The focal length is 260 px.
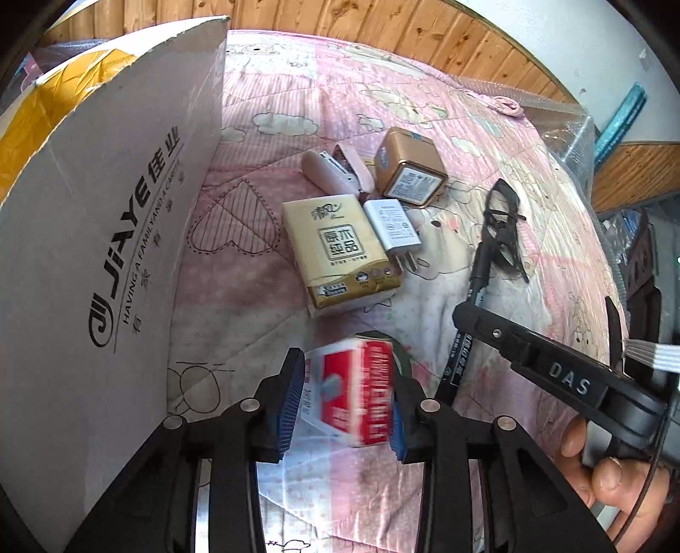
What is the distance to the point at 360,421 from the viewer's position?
0.090 metres

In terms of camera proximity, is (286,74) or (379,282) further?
(286,74)

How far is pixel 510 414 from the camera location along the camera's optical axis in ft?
0.541

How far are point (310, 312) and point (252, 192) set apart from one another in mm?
105

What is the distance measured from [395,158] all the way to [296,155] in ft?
0.285

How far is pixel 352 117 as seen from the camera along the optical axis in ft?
0.842

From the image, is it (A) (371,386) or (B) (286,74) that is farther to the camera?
(B) (286,74)

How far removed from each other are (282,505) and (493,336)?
153 millimetres

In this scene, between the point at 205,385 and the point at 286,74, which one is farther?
the point at 286,74

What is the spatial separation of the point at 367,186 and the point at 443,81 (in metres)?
0.561

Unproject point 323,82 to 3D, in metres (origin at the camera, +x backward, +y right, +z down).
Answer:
(-0.286, -0.024, -0.293)

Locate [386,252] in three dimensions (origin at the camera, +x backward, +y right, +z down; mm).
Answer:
(-174, 31, -24)

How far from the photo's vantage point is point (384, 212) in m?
0.182

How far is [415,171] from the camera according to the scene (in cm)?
18.4

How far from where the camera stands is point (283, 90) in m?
0.254

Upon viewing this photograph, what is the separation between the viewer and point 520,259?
8.73 inches

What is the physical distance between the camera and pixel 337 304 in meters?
0.140

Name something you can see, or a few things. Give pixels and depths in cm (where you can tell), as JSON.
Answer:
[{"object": "tissue pack", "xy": [340, 251], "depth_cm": 15.0}, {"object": "gold tin", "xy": [407, 169], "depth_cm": 18.3}, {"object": "pink stapler", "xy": [335, 169], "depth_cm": 18.6}, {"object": "wooden headboard", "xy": [382, 38]}, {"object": "white charger", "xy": [392, 225], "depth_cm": 17.9}, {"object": "open cardboard box", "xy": [106, 255]}]
